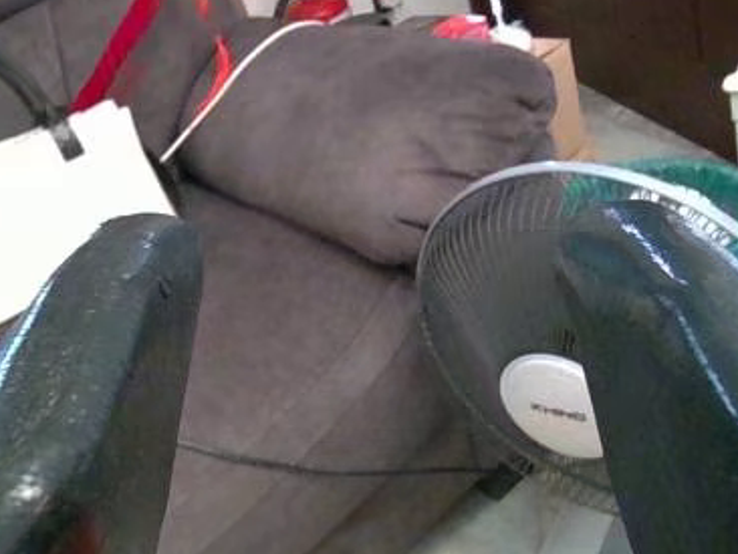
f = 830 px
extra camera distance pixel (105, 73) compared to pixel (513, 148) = 15.3 centimeters.
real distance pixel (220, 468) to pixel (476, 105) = 43.0 centimeters.
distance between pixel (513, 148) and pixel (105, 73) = 51.3 centimeters.
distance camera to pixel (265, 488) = 78.2 centimeters.
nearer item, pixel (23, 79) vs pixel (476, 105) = Pixel (476, 105).
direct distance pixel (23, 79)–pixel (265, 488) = 61.4 centimeters.
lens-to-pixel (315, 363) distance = 80.8 centimeters.
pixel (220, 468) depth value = 76.6 centimeters.
